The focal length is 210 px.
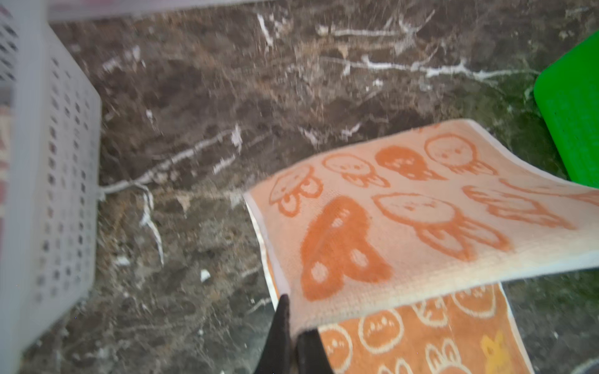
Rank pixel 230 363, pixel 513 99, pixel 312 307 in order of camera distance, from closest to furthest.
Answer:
pixel 312 307 < pixel 230 363 < pixel 513 99

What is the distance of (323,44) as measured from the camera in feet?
0.852

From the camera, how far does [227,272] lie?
22.0cm

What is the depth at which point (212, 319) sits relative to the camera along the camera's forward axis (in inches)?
8.43

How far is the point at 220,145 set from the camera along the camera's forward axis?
0.235m

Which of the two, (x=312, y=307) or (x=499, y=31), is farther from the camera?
(x=499, y=31)

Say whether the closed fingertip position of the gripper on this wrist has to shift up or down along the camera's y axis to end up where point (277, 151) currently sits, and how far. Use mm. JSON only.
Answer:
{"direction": "up", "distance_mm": 88}

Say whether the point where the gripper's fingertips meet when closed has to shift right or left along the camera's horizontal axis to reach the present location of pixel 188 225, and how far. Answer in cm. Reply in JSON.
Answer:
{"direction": "left", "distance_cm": 10.8}

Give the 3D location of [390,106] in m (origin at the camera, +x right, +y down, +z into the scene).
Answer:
(0.122, -0.093, 0.258)

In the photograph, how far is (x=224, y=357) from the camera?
211 millimetres

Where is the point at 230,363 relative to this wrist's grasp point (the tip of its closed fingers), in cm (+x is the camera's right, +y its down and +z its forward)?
(-6.0, 11.5, 11.7)

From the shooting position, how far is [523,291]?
0.810 ft

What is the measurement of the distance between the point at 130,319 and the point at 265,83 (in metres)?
0.272

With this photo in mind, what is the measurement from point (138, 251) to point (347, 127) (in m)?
0.258

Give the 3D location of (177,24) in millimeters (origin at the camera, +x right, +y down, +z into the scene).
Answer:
(-134, -178, 246)

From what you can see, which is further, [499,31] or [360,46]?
[499,31]

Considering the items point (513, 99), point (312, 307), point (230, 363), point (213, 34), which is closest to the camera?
point (312, 307)

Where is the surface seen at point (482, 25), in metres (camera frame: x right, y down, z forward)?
(0.259, -0.204, 0.284)

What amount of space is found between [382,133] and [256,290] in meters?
0.220

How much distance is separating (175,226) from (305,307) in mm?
190

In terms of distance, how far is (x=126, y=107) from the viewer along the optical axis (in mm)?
230

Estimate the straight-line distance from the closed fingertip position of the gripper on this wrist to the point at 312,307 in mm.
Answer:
19

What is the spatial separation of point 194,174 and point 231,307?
0.450ft

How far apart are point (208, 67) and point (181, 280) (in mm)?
222

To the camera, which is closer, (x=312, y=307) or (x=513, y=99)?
(x=312, y=307)

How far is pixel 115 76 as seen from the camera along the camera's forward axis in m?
0.233

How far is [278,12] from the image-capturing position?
0.852ft
